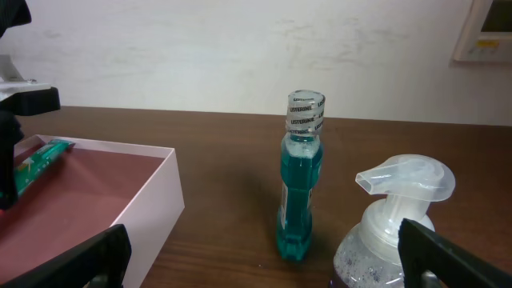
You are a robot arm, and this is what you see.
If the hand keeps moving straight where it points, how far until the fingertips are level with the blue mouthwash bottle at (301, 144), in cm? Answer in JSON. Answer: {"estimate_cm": 12.5}
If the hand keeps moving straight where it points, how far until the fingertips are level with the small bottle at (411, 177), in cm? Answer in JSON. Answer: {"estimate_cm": 4.7}
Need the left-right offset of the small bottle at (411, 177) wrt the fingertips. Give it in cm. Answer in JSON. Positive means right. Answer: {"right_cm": 8.5}
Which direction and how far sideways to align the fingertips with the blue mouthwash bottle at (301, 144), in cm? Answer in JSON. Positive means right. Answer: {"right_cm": 3.9}
